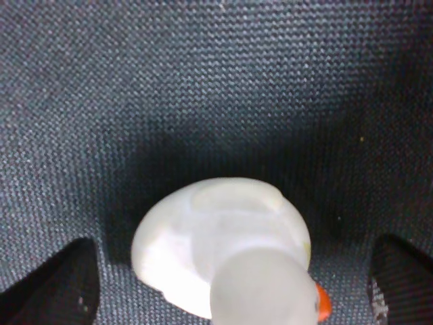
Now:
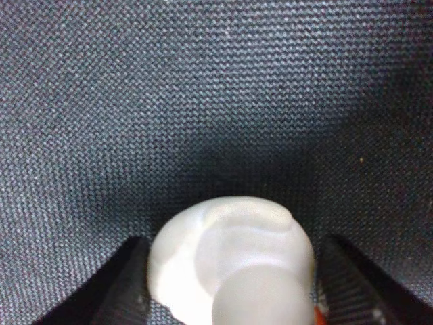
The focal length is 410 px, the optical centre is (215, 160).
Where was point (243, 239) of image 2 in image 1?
[240, 220]
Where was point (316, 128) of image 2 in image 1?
[316, 106]
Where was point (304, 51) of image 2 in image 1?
[302, 25]
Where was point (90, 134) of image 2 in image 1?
[83, 115]
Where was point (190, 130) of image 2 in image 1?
[185, 110]
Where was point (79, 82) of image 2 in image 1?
[70, 60]
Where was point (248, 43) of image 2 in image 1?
[244, 17]
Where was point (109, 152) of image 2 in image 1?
[103, 133]
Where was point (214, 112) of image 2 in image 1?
[209, 91]
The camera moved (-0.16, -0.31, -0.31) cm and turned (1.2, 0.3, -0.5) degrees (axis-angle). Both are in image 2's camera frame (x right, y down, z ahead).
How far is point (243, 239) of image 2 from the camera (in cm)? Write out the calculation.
Same point in image 1: (240, 220)
Lens distortion: small
Corrected for the turn = (240, 220) rotated by (-1.2, -0.3, 0.5) degrees = (237, 229)
Shift in y = 229 − 239 = -10 px
Pixels from centre = 229 − 160 = 69 px
Depth = (focal length × move down − pixels from centre × move ahead) / shift = (410 × (-0.31) − 69 × (-0.31)) / (-10) = (-127.1 − (-21.39)) / (-10) = -105.71 / (-10) = 10.6 cm
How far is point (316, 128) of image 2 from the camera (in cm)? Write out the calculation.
Same point in image 1: (316, 106)
Lens distortion: small
Corrected for the turn = (316, 106) rotated by (-1.2, -0.3, 0.5) degrees = (314, 116)
Shift in y = 116 − 128 = -12 px
Pixels from centre = 116 − 160 = -44 px
Depth = (focal length × move down − pixels from centre × move ahead) / shift = (410 × (-0.31) − (-44) × (-0.31)) / (-12) = (-127.1 − 13.64) / (-12) = -140.74 / (-12) = 11.7 cm
